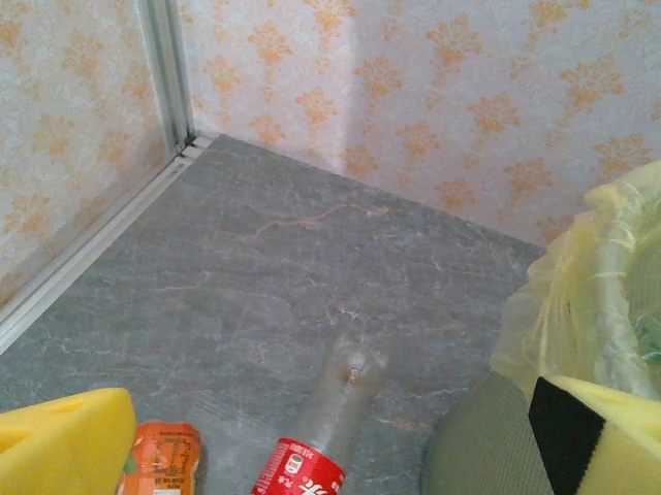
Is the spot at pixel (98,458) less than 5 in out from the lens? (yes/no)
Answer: yes
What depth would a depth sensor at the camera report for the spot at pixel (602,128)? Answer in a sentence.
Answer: In this image, the depth of the spot at pixel (602,128) is roughly 17.0 in.
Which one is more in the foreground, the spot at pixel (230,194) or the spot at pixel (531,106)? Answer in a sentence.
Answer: Looking at the spot at pixel (230,194) and the spot at pixel (531,106), the camera sits closer to the spot at pixel (531,106).
